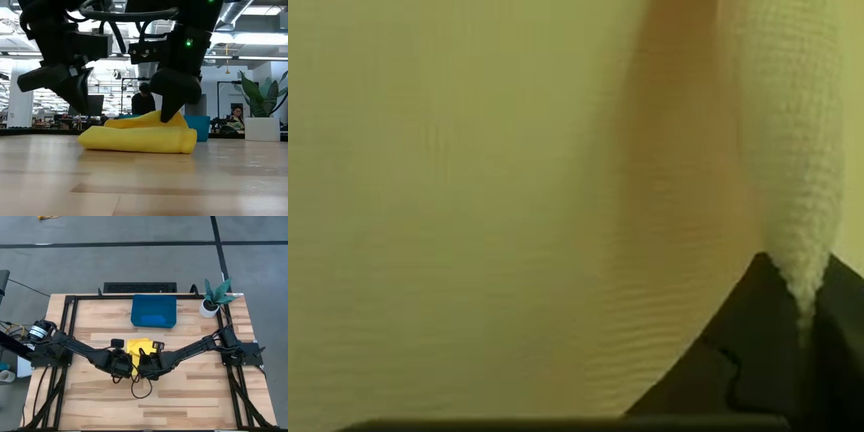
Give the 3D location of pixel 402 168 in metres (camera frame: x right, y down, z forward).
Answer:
(-0.033, -0.010, 0.140)

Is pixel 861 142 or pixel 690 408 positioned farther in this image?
pixel 861 142

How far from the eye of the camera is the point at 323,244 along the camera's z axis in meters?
0.138

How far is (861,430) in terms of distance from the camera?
0.063 metres

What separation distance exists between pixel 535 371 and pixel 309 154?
63 mm

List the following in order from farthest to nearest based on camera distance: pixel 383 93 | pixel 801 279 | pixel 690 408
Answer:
pixel 383 93, pixel 801 279, pixel 690 408

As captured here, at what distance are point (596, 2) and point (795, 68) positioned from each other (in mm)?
56

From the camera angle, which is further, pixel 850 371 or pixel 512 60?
pixel 512 60

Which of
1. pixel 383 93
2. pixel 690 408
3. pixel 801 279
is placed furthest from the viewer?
pixel 383 93

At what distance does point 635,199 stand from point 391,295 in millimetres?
53

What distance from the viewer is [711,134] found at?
0.151 meters

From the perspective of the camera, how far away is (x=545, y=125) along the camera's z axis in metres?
0.147

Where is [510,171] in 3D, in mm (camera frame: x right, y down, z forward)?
(-13, -10, 146)

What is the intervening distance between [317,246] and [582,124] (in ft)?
0.185

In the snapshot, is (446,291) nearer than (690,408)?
No

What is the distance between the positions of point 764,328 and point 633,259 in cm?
7.9

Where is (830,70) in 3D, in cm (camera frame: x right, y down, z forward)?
(4.3, -2.5, 10.8)

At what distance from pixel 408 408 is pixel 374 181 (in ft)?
0.153

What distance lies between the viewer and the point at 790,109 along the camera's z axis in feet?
0.342

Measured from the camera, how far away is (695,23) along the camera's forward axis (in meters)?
0.151

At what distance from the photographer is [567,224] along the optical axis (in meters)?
0.150

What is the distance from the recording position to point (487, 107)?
14.3 centimetres

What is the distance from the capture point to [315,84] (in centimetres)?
13.5
